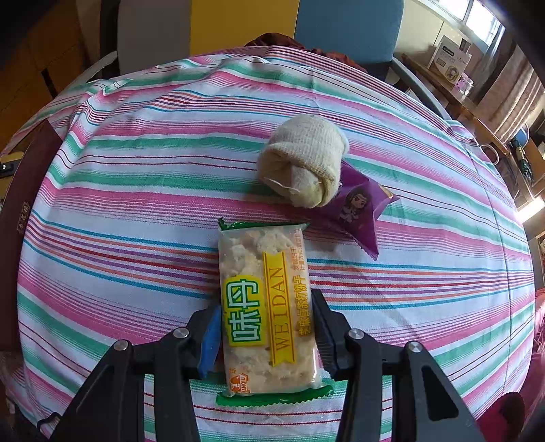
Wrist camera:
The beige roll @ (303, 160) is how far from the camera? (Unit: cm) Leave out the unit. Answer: 11.2
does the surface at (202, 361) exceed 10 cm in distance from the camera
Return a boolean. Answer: false
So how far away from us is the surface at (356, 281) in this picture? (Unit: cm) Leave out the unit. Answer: 13.3
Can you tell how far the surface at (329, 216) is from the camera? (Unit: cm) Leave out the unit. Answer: 13.3
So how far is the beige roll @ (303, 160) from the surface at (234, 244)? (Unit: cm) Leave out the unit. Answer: 6.2
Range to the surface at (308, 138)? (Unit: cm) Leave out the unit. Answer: 12.0
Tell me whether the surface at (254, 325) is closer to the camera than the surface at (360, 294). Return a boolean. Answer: true
